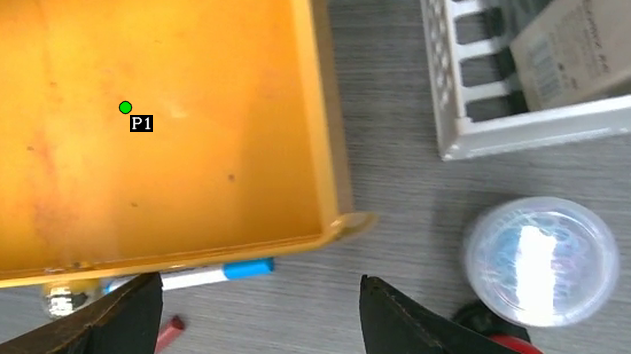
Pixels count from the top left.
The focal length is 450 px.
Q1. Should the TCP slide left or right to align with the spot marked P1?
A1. Left.

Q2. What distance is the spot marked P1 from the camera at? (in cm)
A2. About 20.1 cm.

